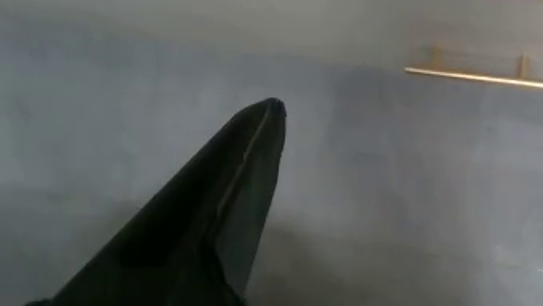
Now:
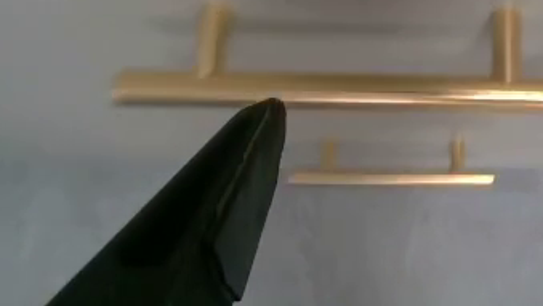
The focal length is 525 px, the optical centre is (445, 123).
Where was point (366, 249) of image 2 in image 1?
[442, 145]
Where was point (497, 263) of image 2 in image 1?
[542, 169]
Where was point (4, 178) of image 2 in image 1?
[188, 62]
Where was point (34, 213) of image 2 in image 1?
[207, 90]
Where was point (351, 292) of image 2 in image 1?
[428, 176]
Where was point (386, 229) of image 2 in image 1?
[460, 133]
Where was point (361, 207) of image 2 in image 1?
[442, 113]
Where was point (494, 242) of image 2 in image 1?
[542, 153]
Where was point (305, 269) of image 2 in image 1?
[395, 155]
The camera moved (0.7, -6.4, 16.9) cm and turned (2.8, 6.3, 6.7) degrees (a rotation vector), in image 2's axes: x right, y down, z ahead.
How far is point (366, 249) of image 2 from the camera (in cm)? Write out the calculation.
In image 1: (442, 145)
Lens distortion: small
With the camera's turn undone = (442, 145) rotated by (-2.8, -6.3, -6.7) degrees = (388, 175)
Shift in y = 175 - 249 = -74 px
Pixels from centre = 175 - 123 = 52 px
Depth = (focal length * move down - pixels from centre * move ahead) / shift = (525 * (-6.4) - 52 * 16.9) / (-74) = (-3360 - 878.8) / (-74) = -4238.8 / (-74) = 57.3 cm
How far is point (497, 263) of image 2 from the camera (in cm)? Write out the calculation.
In image 1: (542, 169)
Lens distortion: small
With the camera's turn undone = (542, 169) rotated by (-2.8, -6.3, -6.7) degrees = (490, 186)
Shift in y = 186 - 263 = -77 px
Pixels from centre = 186 - 123 = 63 px
Depth = (focal length * move down - pixels from centre * move ahead) / shift = (525 * (-6.4) - 63 * 16.9) / (-77) = (-3360 - 1064.7) / (-77) = -4424.7 / (-77) = 57.5 cm
